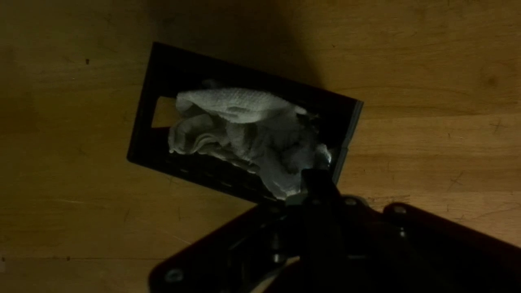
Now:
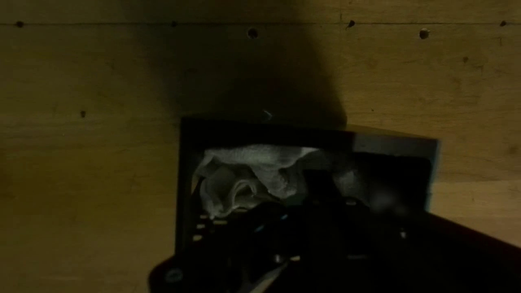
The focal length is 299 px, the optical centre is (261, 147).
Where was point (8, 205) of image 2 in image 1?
[34, 138]
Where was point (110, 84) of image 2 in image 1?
[107, 35]
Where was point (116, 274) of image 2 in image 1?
[113, 199]
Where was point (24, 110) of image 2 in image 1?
[45, 60]
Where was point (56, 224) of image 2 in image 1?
[68, 153]
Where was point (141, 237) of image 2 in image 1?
[131, 167]
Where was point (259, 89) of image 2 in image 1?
[227, 32]
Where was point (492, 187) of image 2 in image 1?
[471, 122]
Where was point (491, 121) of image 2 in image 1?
[463, 51]
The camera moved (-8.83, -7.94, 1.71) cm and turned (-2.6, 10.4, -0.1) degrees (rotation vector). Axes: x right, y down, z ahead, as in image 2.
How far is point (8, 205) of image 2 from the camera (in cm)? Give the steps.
Match in image 1: (34, 138)
Lens distortion: small
Corrected for the turn = (34, 138) rotated by (2.6, -10.4, 0.1) degrees = (-67, 121)
Shift in y = 121 - 205 = -84 px
Pixels from centre = 121 - 147 = -26 px
Depth = (focal length · move down - pixels from centre · move ahead) / shift = (299 · (-7.94) - (-26) · 1.71) / (-84) = (-2374.06 - (-44.46)) / (-84) = -2329.6 / (-84) = 27.7 cm
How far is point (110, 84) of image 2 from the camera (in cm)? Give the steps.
Match in image 1: (107, 35)
Lens distortion: small
Corrected for the turn = (107, 35) rotated by (2.6, -10.4, 0.1) degrees = (26, 4)
Shift in x = 26 - 110 = -84 px
Pixels from centre = 26 - 261 = -235 px
Depth = (focal length · move right - pixels from centre · move ahead) / shift = (299 · (-8.83) - (-235) · 1.71) / (-84) = (-2640.17 - (-401.85)) / (-84) = -2238.32 / (-84) = 26.6 cm
